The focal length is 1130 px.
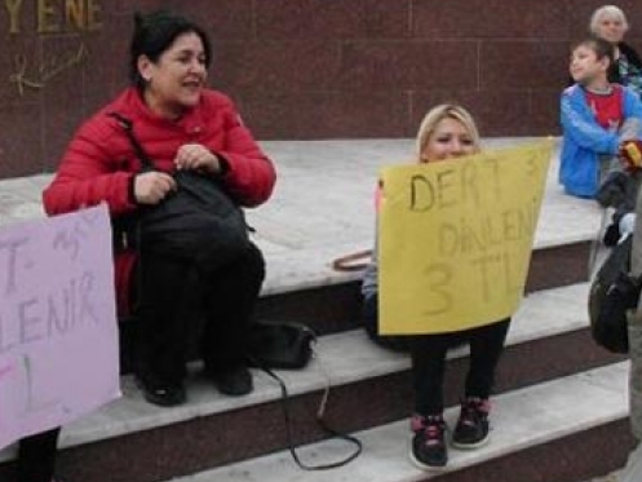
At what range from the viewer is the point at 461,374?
170 inches

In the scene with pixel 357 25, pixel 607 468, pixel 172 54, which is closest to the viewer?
pixel 172 54

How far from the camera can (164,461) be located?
11.9 feet

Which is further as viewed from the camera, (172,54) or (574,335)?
(574,335)

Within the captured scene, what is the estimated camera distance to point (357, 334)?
14.7 feet

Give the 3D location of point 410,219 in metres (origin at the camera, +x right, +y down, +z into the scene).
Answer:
(0.29, -0.07, 3.63)

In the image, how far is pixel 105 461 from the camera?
138 inches

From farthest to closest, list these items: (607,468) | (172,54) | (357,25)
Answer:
(357,25), (607,468), (172,54)

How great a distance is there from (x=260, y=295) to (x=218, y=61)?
4623 mm

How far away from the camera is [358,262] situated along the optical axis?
4.55 m

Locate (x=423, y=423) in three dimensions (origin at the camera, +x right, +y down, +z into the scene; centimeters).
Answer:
(35, 62, 385)

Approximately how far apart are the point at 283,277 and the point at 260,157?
1.99 ft

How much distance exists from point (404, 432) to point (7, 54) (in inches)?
142

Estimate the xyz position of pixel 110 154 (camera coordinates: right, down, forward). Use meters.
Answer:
(-0.70, -0.29, 3.74)

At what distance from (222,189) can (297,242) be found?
1.39 m

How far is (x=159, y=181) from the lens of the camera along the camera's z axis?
3.53 meters

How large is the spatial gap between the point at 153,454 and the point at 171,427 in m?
0.10

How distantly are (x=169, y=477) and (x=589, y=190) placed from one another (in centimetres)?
373

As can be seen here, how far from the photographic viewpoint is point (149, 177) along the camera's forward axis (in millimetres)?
3528

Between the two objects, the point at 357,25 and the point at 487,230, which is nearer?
the point at 487,230

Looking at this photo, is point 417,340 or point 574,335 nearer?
point 417,340

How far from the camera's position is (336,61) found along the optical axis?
28.4 ft

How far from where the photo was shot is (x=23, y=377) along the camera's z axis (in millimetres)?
3035
